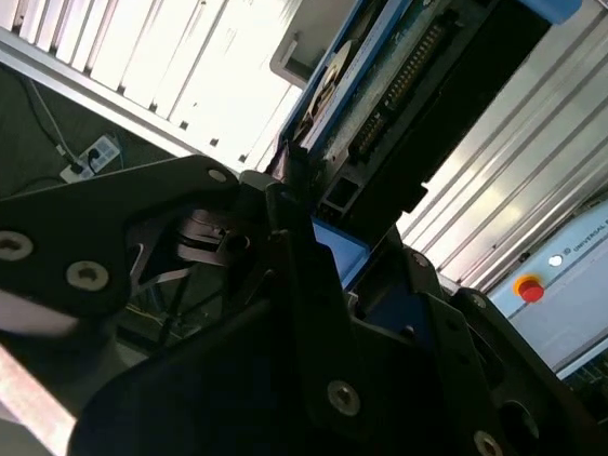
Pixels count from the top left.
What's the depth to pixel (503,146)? 20.3 in
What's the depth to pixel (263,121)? 19.9 in
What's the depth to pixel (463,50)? 4.2 in
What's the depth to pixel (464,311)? 4.8 in
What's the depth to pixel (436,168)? 4.8 in
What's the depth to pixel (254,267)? 4.1 in
